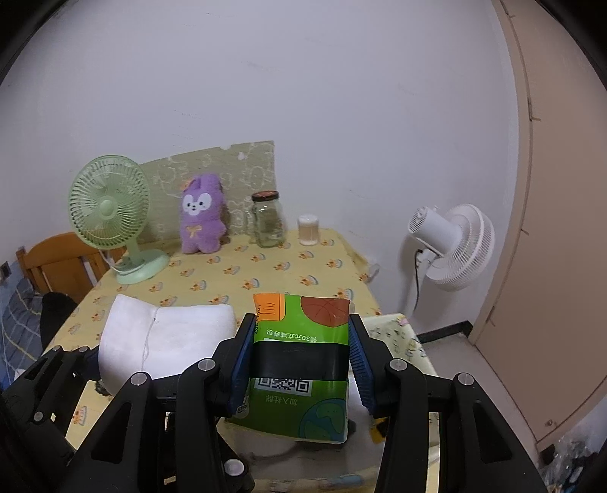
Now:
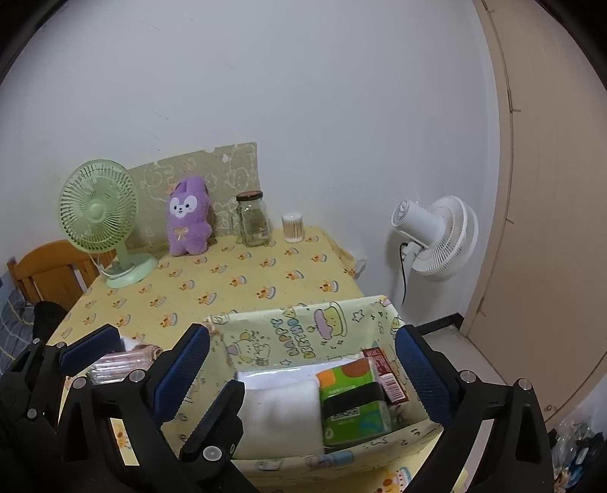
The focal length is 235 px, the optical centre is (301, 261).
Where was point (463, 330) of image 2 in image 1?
[471, 338]
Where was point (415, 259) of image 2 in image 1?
[430, 267]
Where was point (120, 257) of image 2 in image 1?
[130, 252]
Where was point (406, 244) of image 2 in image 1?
[421, 251]
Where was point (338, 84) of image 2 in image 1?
[358, 85]
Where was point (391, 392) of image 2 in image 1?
hidden
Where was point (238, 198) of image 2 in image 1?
[253, 198]
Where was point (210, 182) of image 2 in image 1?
[225, 180]
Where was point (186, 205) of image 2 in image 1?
[200, 203]
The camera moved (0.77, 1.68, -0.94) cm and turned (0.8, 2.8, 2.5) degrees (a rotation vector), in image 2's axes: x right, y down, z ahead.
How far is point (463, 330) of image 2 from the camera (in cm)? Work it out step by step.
In image 1: (471, 338)
Lens distortion: too large to triangulate
Depth ≈ 111.4 cm
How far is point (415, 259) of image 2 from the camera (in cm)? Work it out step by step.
In image 1: (430, 267)
Lens distortion: too large to triangulate
Depth ≈ 69.5 cm
